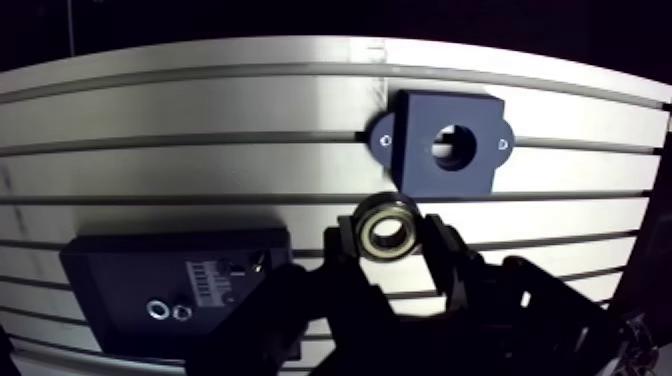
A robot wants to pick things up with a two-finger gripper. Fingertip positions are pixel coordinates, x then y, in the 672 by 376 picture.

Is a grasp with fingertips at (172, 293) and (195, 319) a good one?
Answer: Yes

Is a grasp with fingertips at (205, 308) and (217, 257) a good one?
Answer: No

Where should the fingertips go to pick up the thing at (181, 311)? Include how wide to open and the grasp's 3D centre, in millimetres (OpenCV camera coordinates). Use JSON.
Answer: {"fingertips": [[163, 296], [203, 315]], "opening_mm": 41, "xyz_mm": [-127, 106, 327]}

